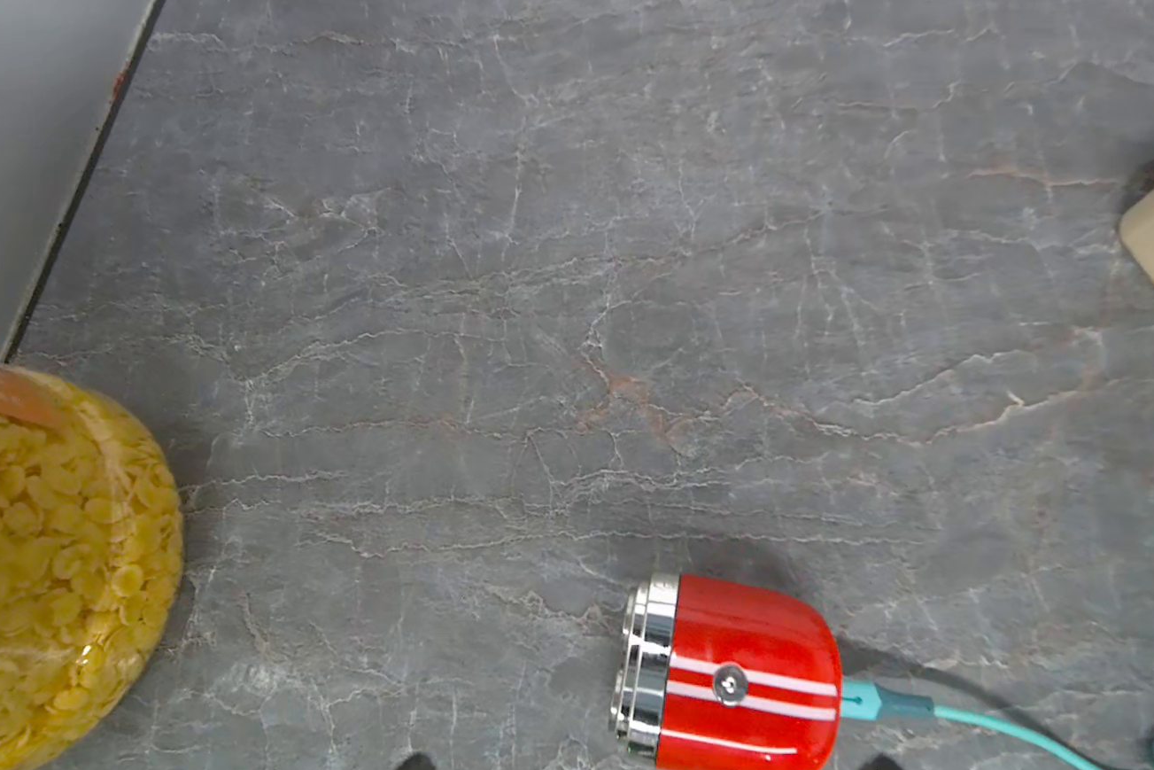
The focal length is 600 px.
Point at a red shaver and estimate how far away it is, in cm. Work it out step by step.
Position in the image: (730, 678)
Opposite edges: (621, 663), (840, 700)
Size in pixels = sqrt((840 - 621)**2 + (700 - 663)**2) = 222 px
Real size ~ 6.7 cm
Depth = focal length * real size / size in pixels = 600 * 6.7 / 222 = 18.1 cm
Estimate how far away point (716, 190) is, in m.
0.254
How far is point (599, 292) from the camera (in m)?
0.246
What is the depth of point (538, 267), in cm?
25.0
